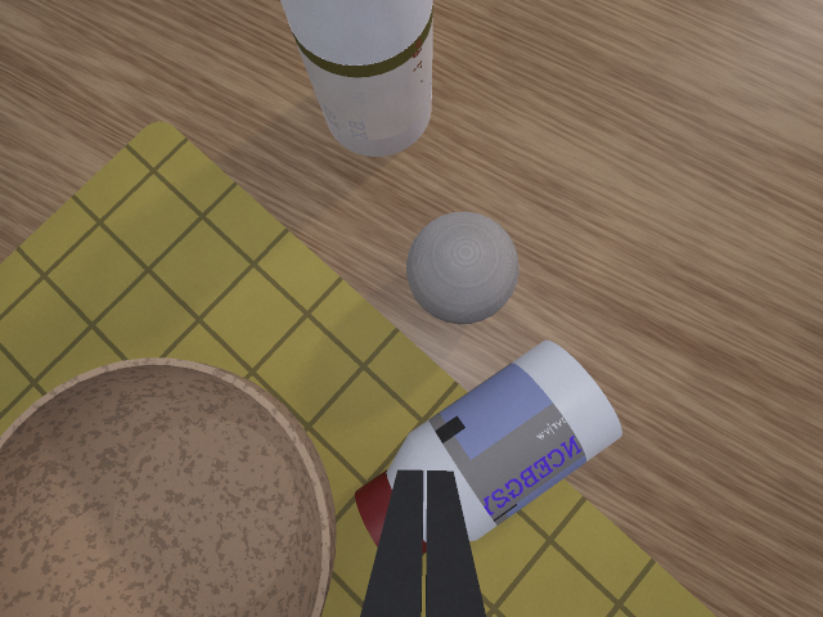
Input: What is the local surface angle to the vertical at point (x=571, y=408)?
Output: 89°.
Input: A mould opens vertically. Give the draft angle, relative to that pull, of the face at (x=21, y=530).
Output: 19°.
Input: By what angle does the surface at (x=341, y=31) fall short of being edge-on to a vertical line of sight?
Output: 30°.
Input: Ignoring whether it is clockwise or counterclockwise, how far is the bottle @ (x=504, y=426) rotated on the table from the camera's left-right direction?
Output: 34°.
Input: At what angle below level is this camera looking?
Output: 80°.
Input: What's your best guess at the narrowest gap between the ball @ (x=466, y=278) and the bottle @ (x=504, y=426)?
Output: 18 mm.
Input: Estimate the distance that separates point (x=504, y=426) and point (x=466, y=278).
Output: 50 mm.
